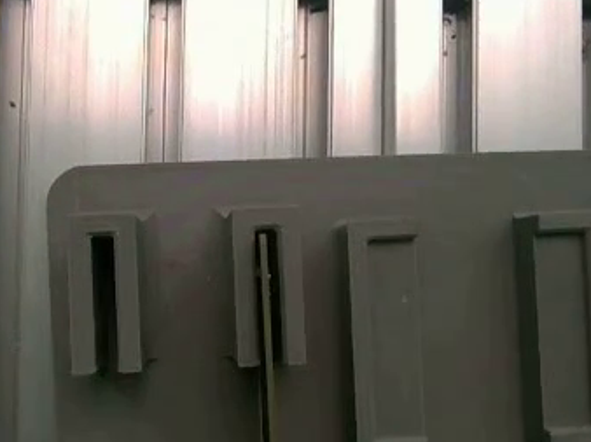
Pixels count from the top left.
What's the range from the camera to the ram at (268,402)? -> Roughly 15.8 centimetres from the viewpoint.
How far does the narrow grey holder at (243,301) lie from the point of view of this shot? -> Looks like 16.1 centimetres.
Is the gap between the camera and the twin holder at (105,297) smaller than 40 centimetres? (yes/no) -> yes
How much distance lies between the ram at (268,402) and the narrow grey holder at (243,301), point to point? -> About 2.4 centimetres.
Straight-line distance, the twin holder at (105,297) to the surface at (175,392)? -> The distance is about 3.0 centimetres.
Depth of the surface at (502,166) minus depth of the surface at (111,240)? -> The surface at (502,166) sits 2.7 centimetres further back.
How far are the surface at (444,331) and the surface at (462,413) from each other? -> Looks like 2.2 centimetres.
